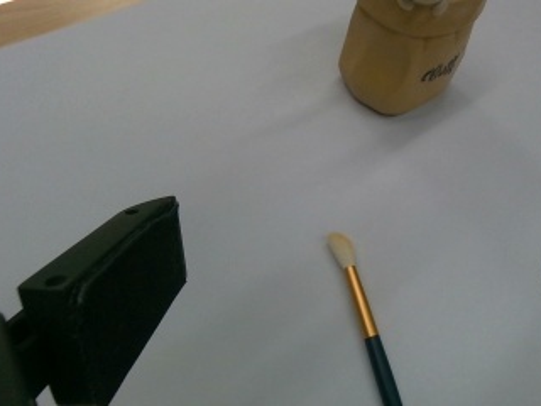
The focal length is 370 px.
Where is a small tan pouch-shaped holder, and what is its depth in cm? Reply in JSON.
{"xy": [406, 36], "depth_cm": 20.1}
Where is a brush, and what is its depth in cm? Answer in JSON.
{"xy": [340, 242], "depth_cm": 19.1}
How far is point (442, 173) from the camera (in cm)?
22.9
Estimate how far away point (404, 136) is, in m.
0.243
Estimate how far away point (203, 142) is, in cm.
22.9
